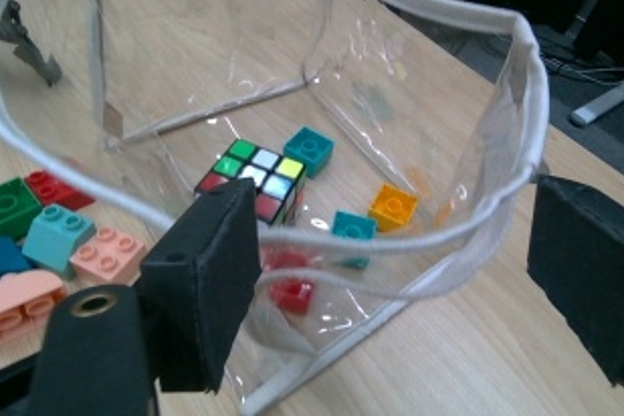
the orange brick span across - 0.034 metres
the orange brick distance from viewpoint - 0.353 metres
